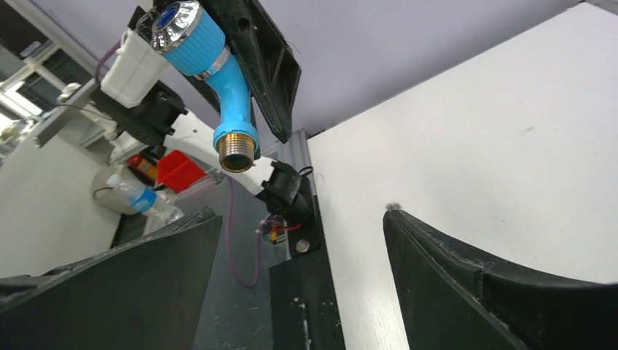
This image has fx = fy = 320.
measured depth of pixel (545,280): 6cm
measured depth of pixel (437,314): 9cm
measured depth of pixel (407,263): 12cm
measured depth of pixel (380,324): 49cm
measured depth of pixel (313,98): 84cm
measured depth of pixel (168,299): 9cm
